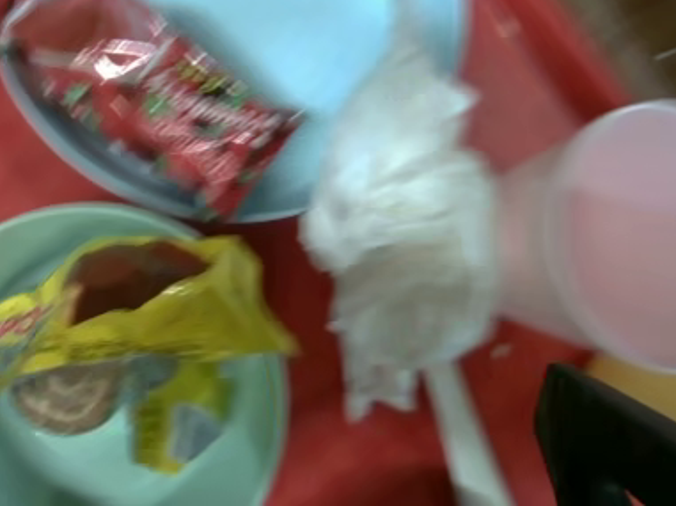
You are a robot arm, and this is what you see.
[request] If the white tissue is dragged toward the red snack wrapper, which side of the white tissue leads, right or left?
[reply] left
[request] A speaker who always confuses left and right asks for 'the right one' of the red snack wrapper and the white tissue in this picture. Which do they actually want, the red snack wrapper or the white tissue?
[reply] the red snack wrapper
